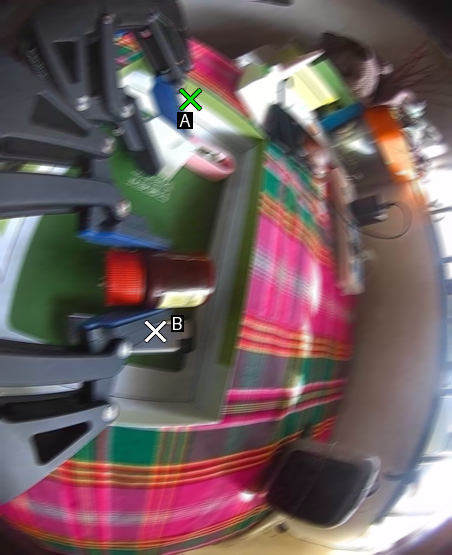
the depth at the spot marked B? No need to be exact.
around 118 millimeters
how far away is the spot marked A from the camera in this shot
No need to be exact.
around 143 millimeters
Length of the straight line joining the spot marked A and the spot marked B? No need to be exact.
around 193 millimeters
